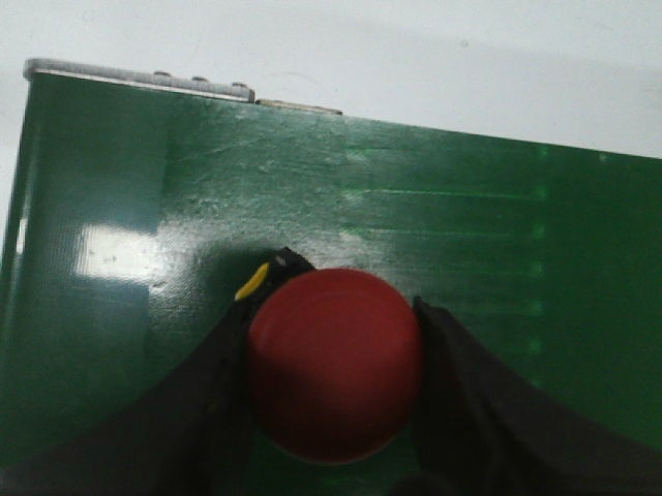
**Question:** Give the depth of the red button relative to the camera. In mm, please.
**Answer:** 103 mm

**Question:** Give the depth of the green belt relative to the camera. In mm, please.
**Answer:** 193 mm

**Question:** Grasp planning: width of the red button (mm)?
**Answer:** 37 mm

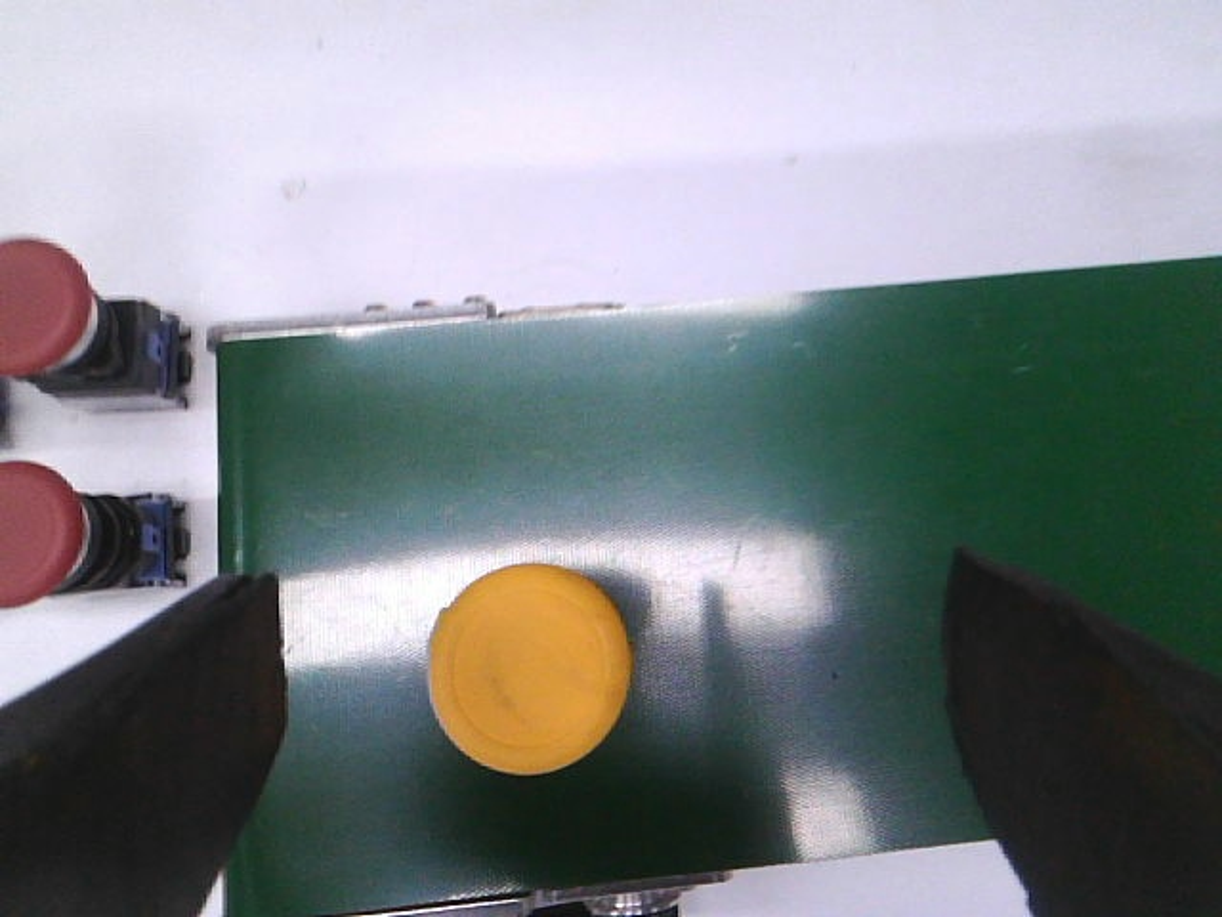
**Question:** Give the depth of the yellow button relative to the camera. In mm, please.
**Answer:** 179 mm

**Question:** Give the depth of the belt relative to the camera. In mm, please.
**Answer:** 255 mm

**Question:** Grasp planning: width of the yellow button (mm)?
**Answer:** 39 mm

